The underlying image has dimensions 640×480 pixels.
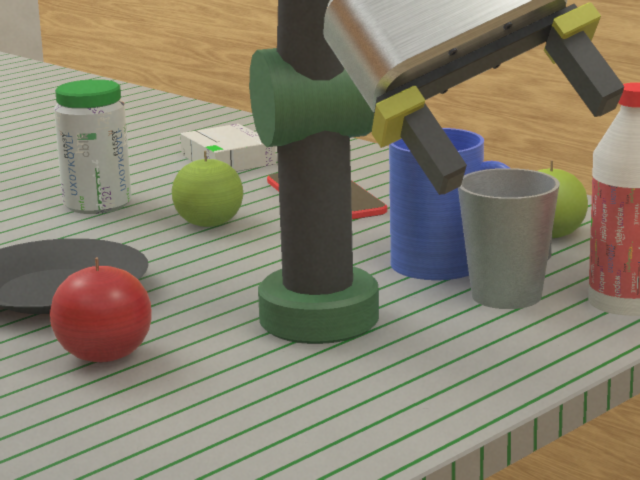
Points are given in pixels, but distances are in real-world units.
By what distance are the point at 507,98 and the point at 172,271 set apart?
0.687 m

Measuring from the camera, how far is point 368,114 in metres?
1.136

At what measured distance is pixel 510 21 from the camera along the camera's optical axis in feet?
2.562

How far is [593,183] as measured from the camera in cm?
120.5

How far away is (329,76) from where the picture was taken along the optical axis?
111.8 centimetres

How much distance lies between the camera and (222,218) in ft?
4.700

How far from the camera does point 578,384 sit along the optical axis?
109.2 centimetres

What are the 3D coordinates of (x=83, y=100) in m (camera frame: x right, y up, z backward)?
(-0.232, 0.137, -1.458)

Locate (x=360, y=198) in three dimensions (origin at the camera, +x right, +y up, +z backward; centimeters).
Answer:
(4.1, 4.2, -149.6)

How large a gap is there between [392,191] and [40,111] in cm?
74.2

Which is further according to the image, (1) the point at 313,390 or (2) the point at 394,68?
(1) the point at 313,390

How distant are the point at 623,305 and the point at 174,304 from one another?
374 mm

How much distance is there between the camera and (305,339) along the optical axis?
1.171m

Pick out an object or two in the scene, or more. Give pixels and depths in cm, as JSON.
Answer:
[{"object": "box", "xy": [228, 147], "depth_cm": 162.1}, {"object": "cup", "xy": [507, 234], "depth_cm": 120.1}]

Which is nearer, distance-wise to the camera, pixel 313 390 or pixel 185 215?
pixel 313 390

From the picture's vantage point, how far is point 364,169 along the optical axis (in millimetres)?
1619

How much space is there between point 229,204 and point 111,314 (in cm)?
33.0

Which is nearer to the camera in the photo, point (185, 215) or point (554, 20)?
point (554, 20)
